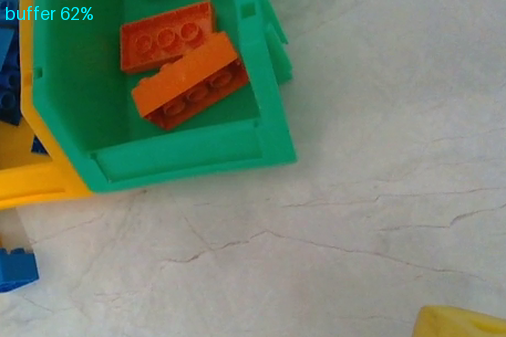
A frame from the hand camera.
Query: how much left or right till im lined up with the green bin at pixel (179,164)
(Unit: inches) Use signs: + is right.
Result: -0.4
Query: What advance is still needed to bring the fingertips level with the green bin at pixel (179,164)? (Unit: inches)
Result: 5.5
